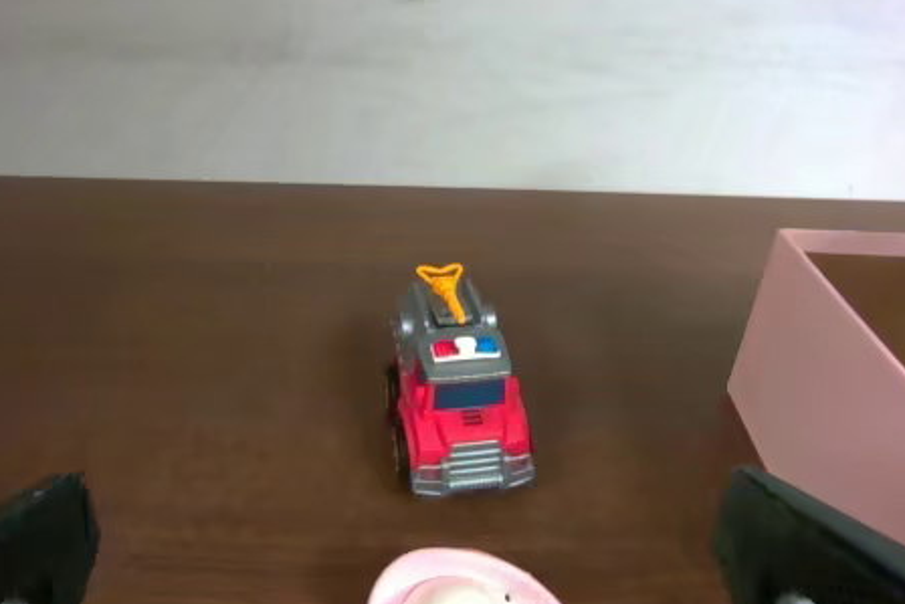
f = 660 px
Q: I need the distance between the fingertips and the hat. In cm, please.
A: 14.2
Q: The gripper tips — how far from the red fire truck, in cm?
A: 20.5
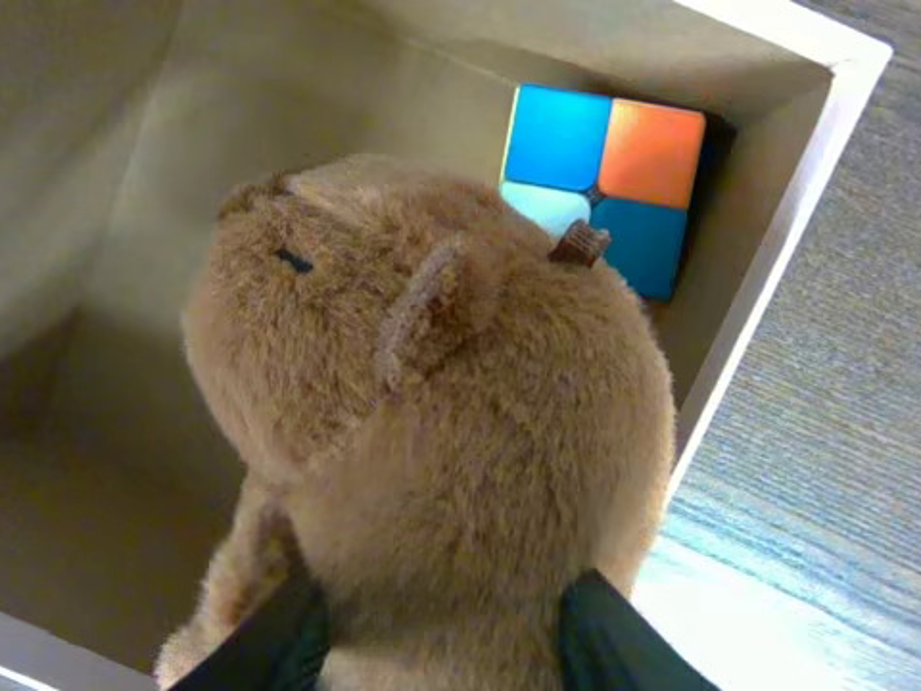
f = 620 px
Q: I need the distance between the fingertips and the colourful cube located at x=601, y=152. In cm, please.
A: 11.6
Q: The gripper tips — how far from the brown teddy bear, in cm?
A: 3.3
